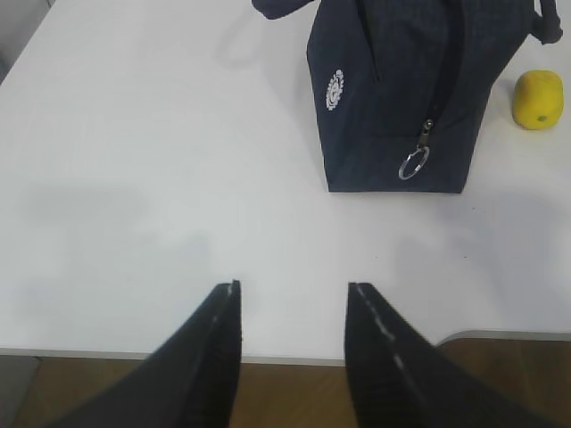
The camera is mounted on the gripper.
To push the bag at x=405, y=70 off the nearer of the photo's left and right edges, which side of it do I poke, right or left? Left.
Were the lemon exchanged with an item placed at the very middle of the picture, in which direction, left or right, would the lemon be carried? Left.
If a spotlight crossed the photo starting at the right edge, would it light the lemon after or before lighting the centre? Before.
